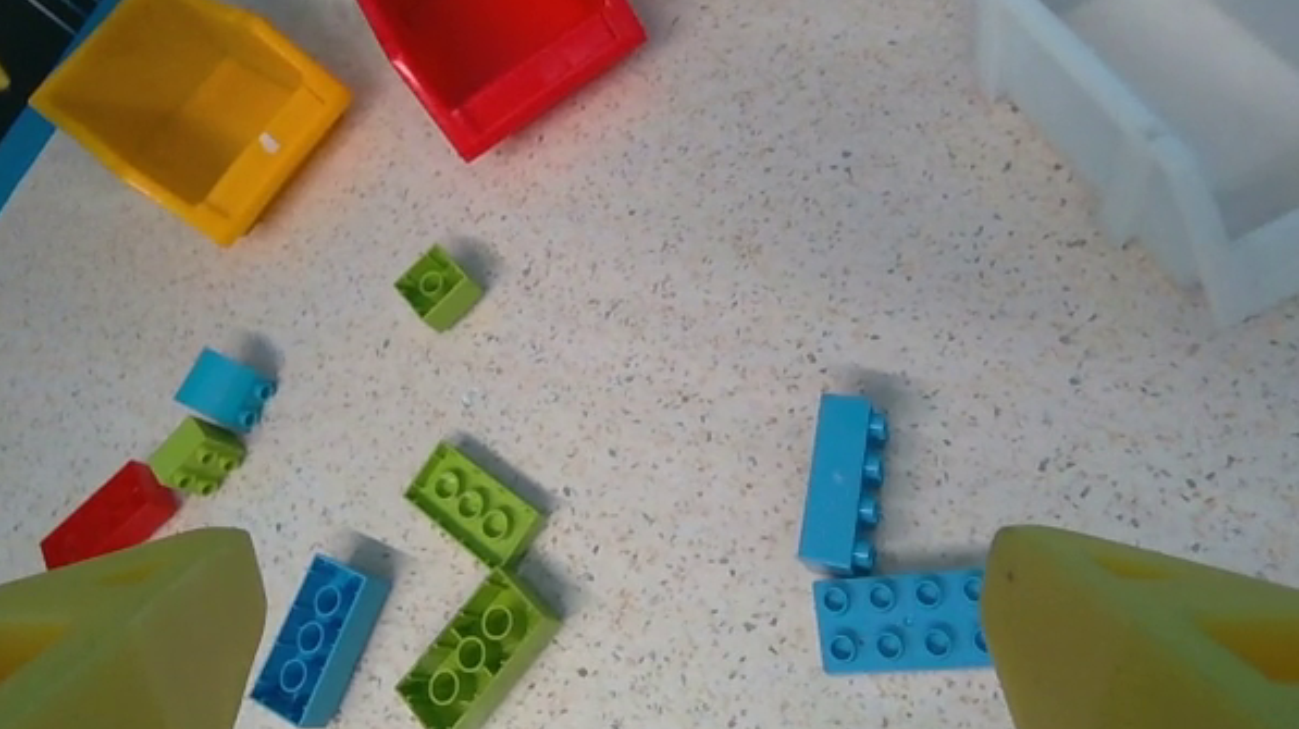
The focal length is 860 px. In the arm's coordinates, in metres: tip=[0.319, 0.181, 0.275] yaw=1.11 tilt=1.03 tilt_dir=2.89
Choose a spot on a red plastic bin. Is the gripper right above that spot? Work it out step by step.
Red plastic bin: at (562, 48)
Spot straight below the gripper: (850, 695)
Offset right in the picture ≈ -0.102 m
Offset up in the picture ≈ 0.306 m
Picture right, in the arm's axes = (cos(yaw), sin(yaw)) = (cos(1.11), sin(1.11)) = (0.445, 0.896)
Picture up, in the arm's axes = (-sin(yaw), cos(yaw)) = (-0.896, 0.445)
Move = offset right × picture right + offset up × picture up = -0.102 × (0.445, 0.896) + 0.306 × (-0.896, 0.445) = (-0.320, 0.045) m
New position = tip + move = (0.319, 0.181) + (-0.320, 0.045) = (-0.001, 0.226) m
Length of the move = √((-0.320)² + 0.045²) = 0.323 m
Lined up (within 0.02 m)? 0.323 ≥ 0.02, so no
